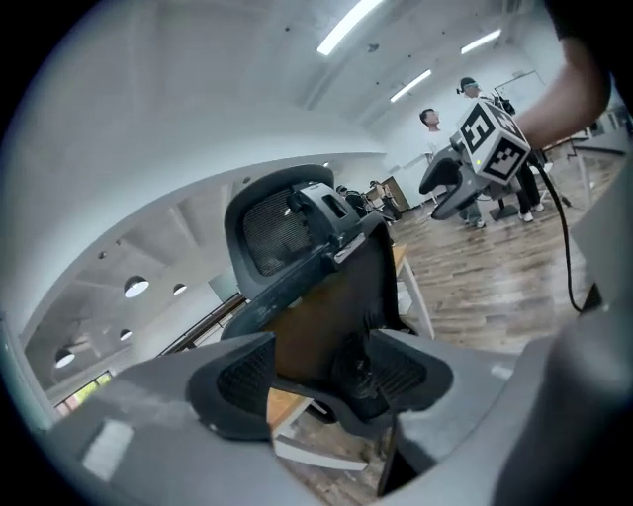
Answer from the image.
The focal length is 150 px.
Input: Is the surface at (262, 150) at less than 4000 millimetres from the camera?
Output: yes
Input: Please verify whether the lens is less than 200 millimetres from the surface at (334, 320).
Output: no
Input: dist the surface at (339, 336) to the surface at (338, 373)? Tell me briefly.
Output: A string stretched from the surface at (339, 336) to the surface at (338, 373) would measure 107 millimetres.
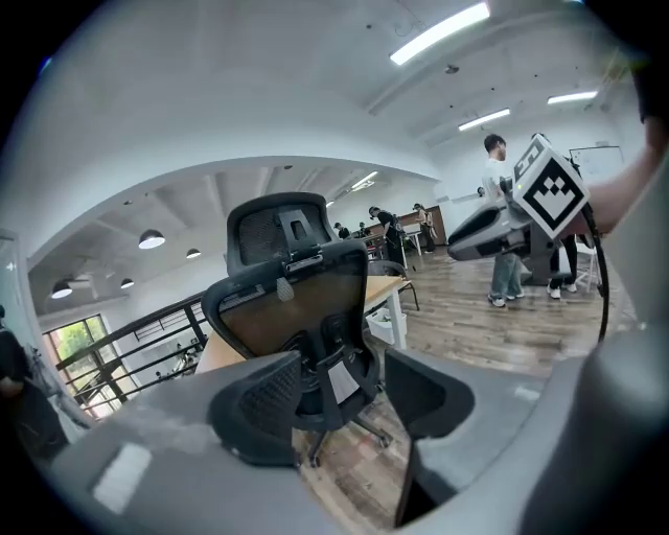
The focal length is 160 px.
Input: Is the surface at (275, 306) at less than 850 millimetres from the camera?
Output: yes
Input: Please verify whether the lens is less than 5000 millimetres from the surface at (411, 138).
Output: yes
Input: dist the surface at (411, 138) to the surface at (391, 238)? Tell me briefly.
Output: A string stretched from the surface at (411, 138) to the surface at (391, 238) would measure 3035 millimetres.
